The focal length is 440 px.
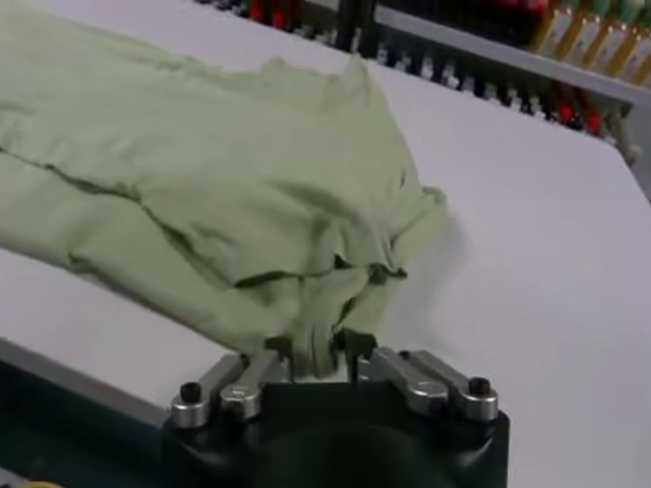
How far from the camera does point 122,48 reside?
0.48 m

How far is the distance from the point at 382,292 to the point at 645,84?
131.5 cm

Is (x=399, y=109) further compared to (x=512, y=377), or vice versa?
(x=399, y=109)

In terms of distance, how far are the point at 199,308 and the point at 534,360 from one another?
226mm

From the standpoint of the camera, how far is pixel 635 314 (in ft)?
1.21

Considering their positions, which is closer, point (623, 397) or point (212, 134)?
point (623, 397)

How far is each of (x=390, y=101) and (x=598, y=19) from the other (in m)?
0.94

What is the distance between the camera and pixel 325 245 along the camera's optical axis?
0.960 ft

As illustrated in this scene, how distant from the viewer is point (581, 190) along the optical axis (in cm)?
51.1

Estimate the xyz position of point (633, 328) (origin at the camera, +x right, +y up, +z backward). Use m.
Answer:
(0.243, -0.067, -0.354)

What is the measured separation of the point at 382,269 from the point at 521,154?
1.122 ft

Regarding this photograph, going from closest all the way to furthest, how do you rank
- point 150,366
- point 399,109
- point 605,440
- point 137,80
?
point 150,366, point 605,440, point 137,80, point 399,109

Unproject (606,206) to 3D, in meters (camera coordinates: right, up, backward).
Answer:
(0.312, 0.042, -0.497)

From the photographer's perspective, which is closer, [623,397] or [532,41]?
[623,397]

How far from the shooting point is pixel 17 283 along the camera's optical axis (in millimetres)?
254

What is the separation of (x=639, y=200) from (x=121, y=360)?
57.1cm

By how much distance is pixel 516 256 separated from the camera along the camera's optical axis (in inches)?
15.31

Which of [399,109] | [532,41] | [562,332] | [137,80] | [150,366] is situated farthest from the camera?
[532,41]

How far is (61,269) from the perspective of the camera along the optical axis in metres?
0.27

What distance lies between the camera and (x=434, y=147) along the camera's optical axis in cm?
50.1

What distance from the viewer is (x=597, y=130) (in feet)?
4.29

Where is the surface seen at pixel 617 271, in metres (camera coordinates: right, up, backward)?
(0.265, -0.025, -0.407)

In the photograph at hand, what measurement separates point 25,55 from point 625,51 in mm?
1357
